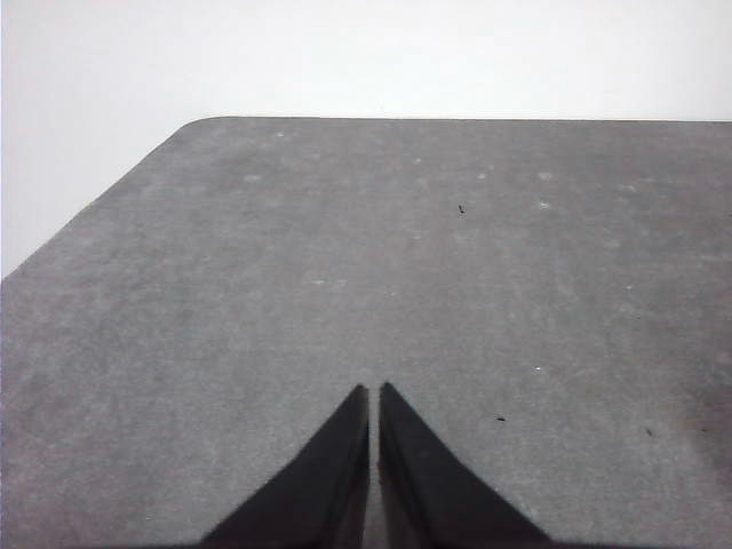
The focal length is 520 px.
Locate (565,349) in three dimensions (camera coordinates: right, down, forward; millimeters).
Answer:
(115, 45, 314)

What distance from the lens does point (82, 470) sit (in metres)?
0.243

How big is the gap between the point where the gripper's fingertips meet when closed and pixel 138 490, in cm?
16.8

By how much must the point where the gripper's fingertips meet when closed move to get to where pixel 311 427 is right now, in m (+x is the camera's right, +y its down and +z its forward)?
(-0.033, 0.048, 0.141)

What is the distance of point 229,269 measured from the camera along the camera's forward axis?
15.35 inches

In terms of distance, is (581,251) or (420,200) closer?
(581,251)

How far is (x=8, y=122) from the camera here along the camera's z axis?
718mm

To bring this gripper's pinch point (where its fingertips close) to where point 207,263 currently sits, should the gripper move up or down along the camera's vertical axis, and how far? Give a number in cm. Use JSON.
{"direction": "up", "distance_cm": 3.8}

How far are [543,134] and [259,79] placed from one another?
14.68 inches

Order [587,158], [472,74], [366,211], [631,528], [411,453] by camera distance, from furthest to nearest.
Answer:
[472,74], [587,158], [366,211], [631,528], [411,453]

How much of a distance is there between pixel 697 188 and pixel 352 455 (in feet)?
1.779

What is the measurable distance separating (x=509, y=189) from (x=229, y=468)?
14.88 inches

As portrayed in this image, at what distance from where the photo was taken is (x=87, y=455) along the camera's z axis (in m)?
0.250

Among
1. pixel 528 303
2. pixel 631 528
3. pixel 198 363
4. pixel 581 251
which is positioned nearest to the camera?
pixel 631 528

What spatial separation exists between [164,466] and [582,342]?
0.243 meters

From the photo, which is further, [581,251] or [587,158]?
[587,158]

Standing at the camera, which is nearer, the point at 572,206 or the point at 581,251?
the point at 581,251

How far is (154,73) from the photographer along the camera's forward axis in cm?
68.1

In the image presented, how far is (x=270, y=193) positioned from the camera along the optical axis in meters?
0.506

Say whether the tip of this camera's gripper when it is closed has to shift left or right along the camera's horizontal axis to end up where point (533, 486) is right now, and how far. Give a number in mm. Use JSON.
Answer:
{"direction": "right", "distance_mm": 71}

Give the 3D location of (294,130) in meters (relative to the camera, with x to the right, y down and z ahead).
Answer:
(-0.103, -0.186, 0.669)

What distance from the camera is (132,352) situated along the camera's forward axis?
31.1 centimetres

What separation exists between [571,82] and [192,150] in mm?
484

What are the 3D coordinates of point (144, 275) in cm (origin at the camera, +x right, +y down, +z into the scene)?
(-16.9, 0.0, 38.4)

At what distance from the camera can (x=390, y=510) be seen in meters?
0.108

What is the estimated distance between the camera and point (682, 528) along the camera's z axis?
218 mm

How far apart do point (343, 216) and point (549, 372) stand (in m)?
0.237
